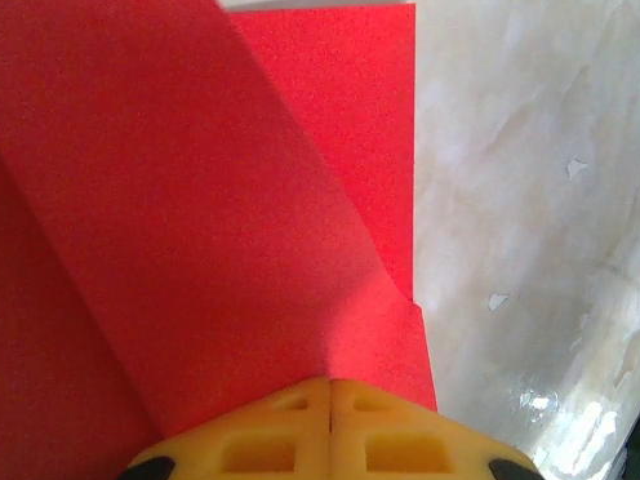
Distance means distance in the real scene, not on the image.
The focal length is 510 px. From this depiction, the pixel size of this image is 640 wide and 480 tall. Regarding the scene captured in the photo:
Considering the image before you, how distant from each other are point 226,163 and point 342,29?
28mm

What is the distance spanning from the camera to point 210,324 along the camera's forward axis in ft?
0.237

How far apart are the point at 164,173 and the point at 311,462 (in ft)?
0.133

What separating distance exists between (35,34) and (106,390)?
0.042 m

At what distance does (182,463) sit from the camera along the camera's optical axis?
65 millimetres

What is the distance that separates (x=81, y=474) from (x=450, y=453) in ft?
0.155

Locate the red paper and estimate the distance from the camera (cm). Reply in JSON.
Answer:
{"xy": [180, 229], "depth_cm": 6.6}

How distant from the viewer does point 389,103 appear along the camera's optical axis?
0.284 feet

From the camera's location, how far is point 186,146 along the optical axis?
0.063 metres

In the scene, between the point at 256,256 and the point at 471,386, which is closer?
the point at 256,256

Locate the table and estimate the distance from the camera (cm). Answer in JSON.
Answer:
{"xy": [568, 100], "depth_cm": 14.1}

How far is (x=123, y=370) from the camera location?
0.216 feet

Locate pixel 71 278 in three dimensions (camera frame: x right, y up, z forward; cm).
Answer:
(-2.9, -0.4, 5.9)

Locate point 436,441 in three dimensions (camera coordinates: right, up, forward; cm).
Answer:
(1.6, -2.8, 7.1)

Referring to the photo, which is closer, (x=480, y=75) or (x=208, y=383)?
(x=208, y=383)

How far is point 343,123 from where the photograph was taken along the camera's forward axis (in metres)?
0.081

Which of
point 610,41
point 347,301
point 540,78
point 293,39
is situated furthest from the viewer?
point 610,41

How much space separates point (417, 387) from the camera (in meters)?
0.116

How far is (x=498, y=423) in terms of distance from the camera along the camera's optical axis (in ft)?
0.530
